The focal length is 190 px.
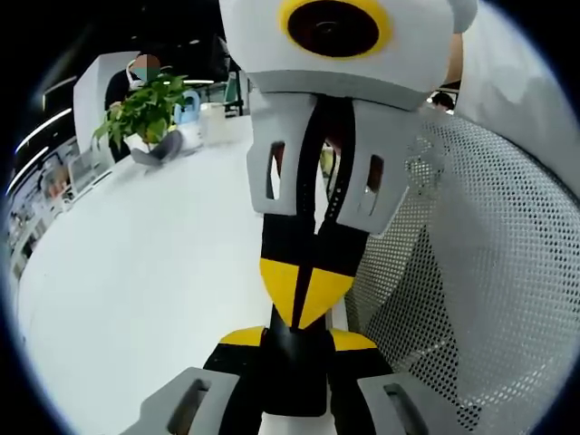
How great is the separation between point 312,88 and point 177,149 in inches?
22.25

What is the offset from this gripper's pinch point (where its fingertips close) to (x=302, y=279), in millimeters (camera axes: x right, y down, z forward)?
(4, -27, -25)

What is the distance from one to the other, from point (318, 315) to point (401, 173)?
0.284 feet

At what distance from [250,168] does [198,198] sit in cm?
22.8

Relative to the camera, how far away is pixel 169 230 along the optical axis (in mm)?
211

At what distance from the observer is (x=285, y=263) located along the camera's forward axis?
95 millimetres

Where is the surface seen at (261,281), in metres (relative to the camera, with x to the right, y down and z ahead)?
(-0.033, 0.041, 0.161)

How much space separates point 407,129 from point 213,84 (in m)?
7.148

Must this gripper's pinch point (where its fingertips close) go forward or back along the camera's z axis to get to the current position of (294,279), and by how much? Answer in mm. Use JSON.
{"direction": "back", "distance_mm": 28}

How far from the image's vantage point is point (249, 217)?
22.9 centimetres

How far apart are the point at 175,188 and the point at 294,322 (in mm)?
337

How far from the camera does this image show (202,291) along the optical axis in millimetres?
150

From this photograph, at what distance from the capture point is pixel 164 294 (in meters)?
0.142

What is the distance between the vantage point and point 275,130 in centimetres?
7.9

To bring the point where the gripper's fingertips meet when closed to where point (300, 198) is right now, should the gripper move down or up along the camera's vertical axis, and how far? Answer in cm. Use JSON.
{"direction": "up", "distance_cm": 6.7}

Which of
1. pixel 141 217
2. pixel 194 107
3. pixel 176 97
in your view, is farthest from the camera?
pixel 194 107

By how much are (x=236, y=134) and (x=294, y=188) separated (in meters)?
0.691

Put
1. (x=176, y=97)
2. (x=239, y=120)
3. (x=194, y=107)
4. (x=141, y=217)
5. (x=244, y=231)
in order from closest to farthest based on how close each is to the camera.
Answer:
(x=244, y=231) < (x=141, y=217) < (x=176, y=97) < (x=194, y=107) < (x=239, y=120)

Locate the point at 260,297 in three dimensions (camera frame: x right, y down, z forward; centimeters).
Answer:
(-3.2, 5.2, 14.9)

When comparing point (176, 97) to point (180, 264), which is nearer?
point (180, 264)

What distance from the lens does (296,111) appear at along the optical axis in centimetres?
7.4

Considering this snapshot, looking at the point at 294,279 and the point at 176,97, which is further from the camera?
the point at 176,97

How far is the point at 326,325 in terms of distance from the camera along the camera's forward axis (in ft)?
0.420

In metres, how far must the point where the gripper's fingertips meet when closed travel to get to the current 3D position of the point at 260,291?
0.042

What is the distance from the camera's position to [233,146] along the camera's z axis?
492 millimetres

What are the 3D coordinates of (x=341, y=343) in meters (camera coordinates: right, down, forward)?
(0.021, 0.055, 0.085)

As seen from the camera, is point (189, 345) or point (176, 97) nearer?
point (189, 345)
